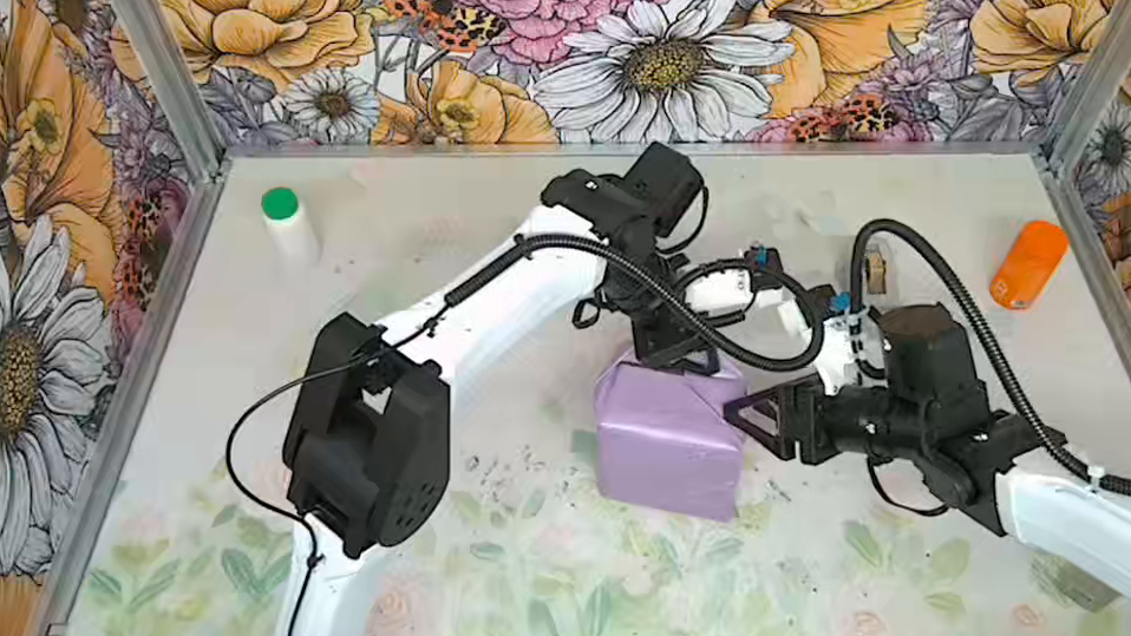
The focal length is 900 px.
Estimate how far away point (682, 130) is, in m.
1.275
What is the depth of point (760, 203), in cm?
119.4
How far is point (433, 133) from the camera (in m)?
1.275
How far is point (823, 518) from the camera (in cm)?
91.1
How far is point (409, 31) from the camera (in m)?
1.140
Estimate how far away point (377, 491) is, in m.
0.541
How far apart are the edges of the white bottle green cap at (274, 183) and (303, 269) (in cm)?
11.2
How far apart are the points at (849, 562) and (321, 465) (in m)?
0.556
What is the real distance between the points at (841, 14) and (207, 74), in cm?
82.9
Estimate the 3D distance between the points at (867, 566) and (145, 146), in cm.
98.3
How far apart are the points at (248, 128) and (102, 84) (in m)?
0.250
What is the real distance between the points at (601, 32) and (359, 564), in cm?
75.5
